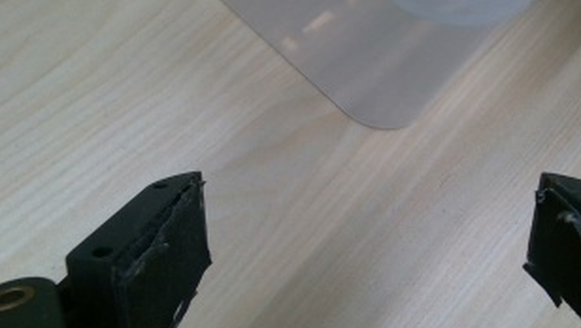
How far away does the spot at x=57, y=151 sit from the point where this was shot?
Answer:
~19.8 cm
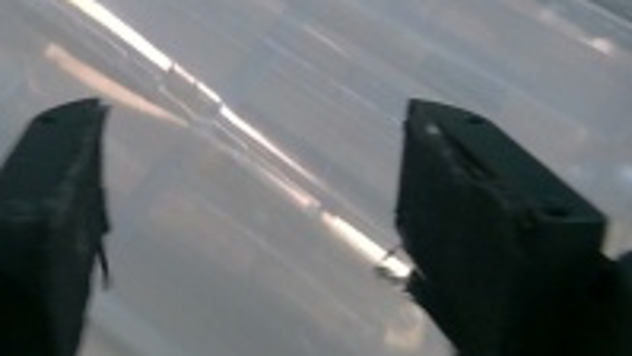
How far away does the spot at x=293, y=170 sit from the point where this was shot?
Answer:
~35.6 cm
